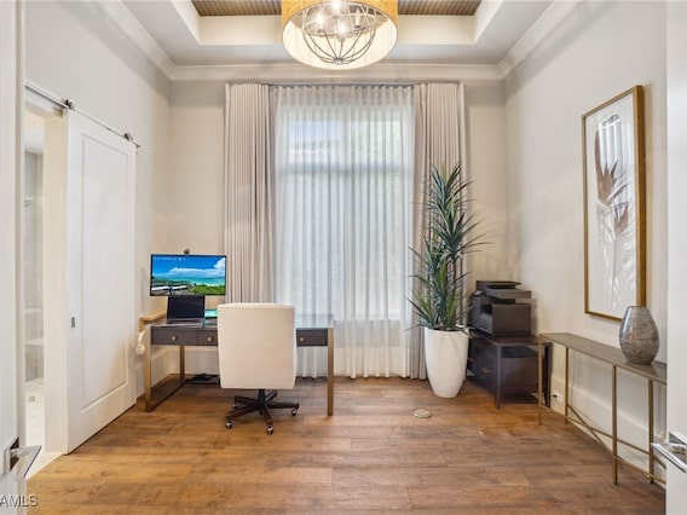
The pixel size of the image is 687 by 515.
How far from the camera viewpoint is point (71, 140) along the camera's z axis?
2.30 m

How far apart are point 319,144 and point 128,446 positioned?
10.2 ft

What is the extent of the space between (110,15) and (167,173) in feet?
4.66

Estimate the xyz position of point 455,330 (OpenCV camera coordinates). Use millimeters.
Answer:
(1032, 675, 3159)

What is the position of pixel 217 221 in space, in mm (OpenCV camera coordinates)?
(-1395, -394, 3745)

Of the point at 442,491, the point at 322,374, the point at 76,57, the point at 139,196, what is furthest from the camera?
the point at 322,374

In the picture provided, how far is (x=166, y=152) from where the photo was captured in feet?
12.0

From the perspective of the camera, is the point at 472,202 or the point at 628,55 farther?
the point at 472,202

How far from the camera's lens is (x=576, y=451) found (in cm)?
233

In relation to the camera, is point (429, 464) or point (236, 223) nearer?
point (429, 464)

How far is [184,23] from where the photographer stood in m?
3.02

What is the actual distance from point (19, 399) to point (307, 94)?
142 inches

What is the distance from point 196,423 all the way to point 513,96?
14.2 feet

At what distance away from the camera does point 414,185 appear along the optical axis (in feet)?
12.0

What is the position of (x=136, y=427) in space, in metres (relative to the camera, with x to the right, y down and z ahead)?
(-1.61, 1.31, 2.62)

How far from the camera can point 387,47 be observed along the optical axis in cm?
227

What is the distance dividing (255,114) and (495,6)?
7.95 ft

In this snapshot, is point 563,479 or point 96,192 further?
point 96,192

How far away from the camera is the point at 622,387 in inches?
90.0

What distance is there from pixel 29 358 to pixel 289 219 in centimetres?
303

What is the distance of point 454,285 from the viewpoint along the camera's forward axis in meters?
3.50

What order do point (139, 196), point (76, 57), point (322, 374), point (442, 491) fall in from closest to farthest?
point (442, 491) → point (76, 57) → point (139, 196) → point (322, 374)

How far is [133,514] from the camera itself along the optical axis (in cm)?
177
